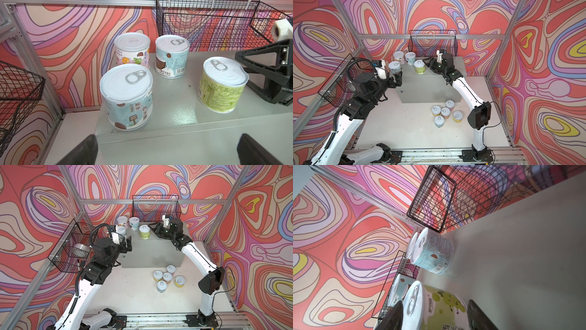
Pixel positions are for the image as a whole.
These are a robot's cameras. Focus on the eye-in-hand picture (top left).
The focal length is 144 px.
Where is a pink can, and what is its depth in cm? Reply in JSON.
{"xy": [132, 51], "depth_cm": 28.2}
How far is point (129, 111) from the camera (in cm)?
19.9
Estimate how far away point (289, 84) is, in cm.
22.0
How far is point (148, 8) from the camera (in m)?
0.51
